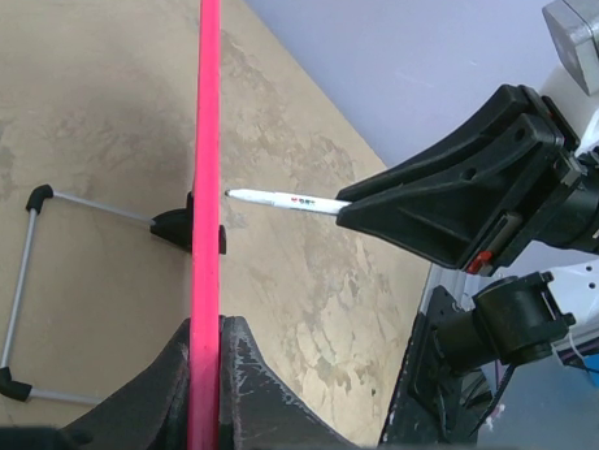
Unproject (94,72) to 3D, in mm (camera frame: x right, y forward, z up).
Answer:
(-192, 507, 143)

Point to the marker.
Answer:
(286, 199)

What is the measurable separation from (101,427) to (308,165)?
0.635m

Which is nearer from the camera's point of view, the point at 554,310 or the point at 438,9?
the point at 554,310

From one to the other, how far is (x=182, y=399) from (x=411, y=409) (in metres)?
0.539

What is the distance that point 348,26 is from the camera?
0.826 m

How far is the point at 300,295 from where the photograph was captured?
56.4cm

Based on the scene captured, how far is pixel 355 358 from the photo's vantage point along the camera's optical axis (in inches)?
22.68

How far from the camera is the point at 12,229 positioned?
37.1 centimetres

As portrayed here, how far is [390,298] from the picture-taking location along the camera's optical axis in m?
0.680

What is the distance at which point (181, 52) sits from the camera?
0.624 meters

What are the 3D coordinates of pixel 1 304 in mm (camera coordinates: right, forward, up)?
(-192, 341, -51)

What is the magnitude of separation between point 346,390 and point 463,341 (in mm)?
176

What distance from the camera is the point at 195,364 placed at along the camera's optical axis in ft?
0.347

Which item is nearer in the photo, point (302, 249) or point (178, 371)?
point (178, 371)

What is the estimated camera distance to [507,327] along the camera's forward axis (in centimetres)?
59.3

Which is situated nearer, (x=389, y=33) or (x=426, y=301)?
(x=426, y=301)

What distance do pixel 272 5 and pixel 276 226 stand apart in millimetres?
419
